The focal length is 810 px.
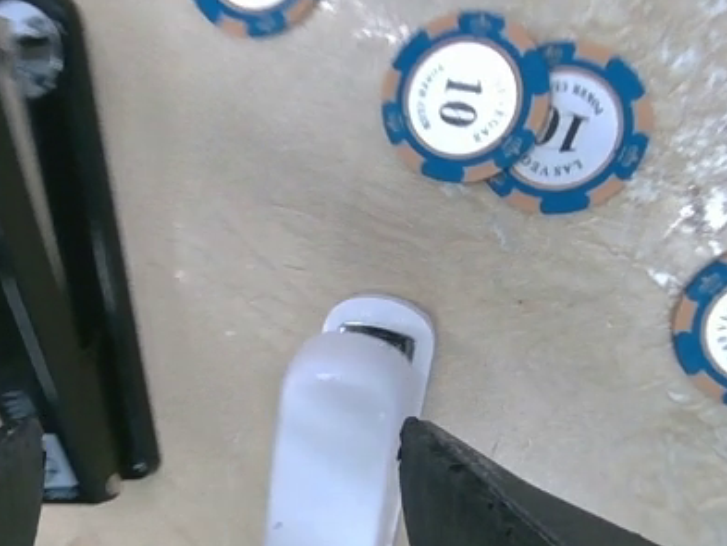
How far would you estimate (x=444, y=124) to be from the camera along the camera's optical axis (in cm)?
20.7

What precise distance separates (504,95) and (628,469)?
10.0 cm

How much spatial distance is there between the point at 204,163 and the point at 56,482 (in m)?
0.10

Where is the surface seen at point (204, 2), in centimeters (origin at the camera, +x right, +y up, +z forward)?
(-4.3, 7.2, 21.7)

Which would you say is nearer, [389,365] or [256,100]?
[389,365]

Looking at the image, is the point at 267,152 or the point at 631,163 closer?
the point at 631,163

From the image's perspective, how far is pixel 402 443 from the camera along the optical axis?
169 millimetres

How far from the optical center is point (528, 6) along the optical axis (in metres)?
0.20

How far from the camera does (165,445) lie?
0.805 feet

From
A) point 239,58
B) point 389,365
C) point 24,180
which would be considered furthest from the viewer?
point 239,58

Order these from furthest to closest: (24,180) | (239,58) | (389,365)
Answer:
(239,58) > (24,180) > (389,365)

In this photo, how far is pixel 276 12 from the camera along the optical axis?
0.21 m

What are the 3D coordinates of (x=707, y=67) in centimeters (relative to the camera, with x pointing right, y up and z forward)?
(7.5, 4.5, 19.8)

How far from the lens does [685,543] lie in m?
0.22

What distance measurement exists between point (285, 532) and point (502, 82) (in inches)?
4.66

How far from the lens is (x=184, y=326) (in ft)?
0.78

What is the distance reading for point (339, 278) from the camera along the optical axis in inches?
8.84

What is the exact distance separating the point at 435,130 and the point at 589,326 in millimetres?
62

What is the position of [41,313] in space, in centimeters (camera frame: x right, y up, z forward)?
(-8.4, -1.0, 20.1)

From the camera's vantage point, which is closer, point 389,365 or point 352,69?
point 389,365

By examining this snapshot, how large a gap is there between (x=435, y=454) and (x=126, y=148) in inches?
5.69

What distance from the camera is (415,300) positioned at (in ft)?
0.73

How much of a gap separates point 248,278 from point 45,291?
2.26 inches
